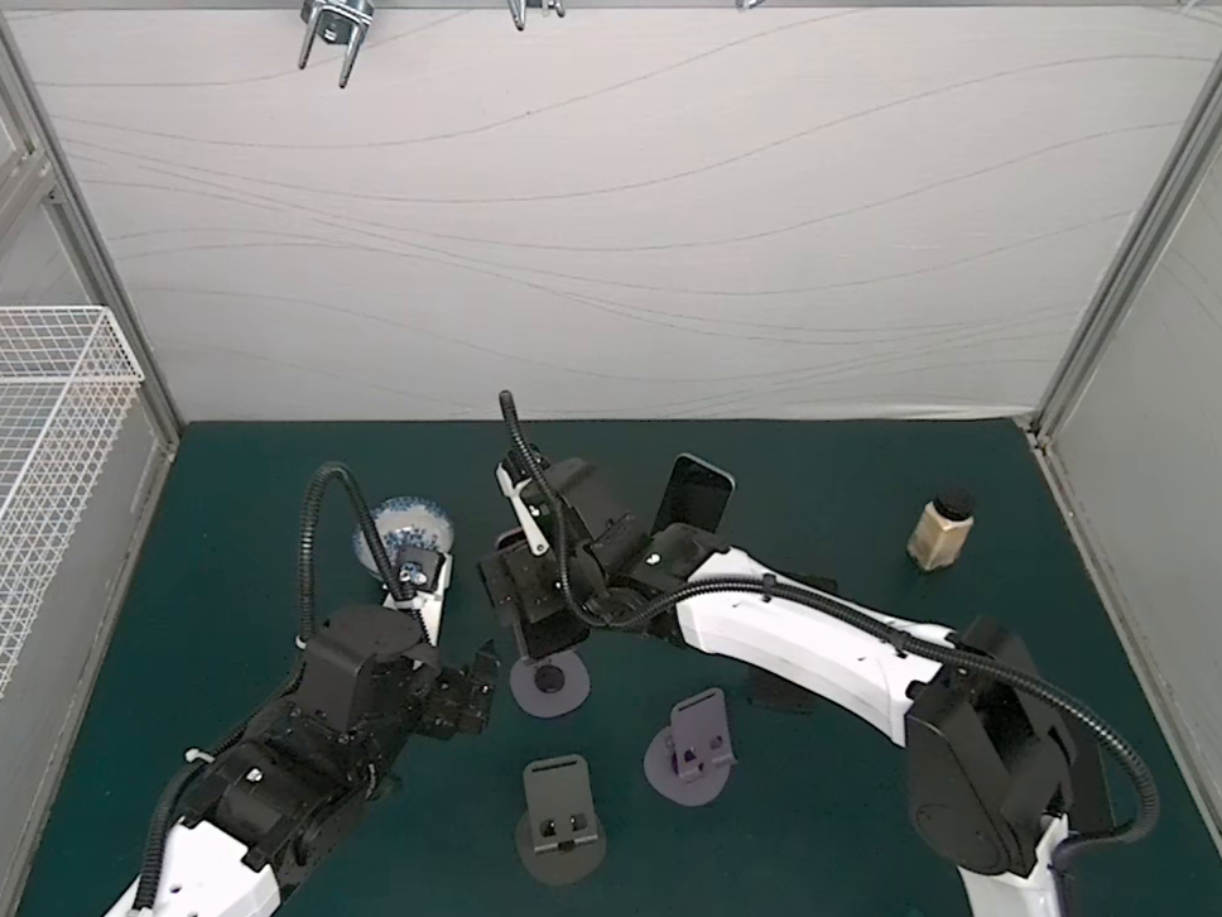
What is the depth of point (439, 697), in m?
0.69
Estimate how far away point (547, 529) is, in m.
0.70
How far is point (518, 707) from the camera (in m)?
0.98
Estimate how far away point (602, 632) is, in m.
0.67
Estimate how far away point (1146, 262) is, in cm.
105.5
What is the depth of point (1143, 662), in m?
1.07
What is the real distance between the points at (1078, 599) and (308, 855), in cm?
94.7
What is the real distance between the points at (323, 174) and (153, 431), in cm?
46.4
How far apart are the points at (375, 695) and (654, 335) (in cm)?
71.9
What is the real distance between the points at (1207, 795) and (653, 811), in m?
0.58
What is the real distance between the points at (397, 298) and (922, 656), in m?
0.77
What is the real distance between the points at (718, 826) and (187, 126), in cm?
88.9
